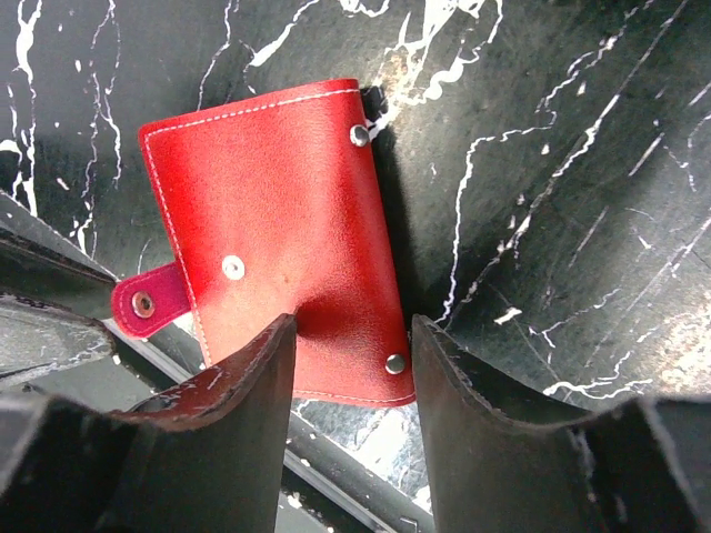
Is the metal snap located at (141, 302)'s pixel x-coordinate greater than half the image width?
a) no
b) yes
a
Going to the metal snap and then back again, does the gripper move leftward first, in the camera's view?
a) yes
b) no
a
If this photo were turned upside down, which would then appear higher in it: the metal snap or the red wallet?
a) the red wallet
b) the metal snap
b
